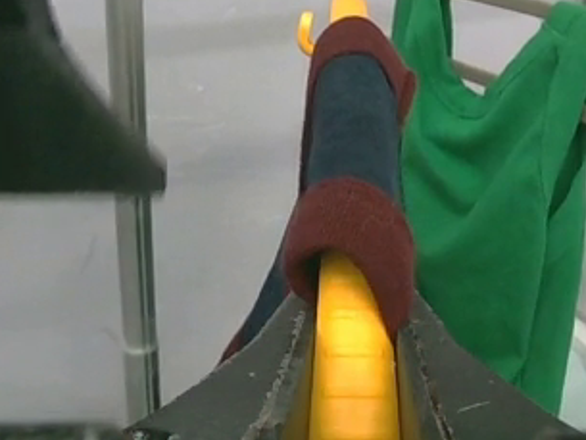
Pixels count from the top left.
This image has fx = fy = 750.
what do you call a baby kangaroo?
a joey
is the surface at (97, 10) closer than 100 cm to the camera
yes
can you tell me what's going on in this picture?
a gripper's view shows a navy and maroon piece of clothing on a yellow-orange hanger-like piece, with a green garment hanging beside it and metal poles around.
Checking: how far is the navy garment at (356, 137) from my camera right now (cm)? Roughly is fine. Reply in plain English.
The range from the camera to the navy garment at (356, 137) is 14 cm.
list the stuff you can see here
a navy and maroon garment, a yellow-orange piece with a hook, a green garment, metal poles and dark gripper parts.
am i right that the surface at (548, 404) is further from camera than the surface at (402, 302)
yes
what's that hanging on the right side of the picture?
a green garment
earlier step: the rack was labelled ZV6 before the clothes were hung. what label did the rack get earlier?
the rack was labelled ZV6.
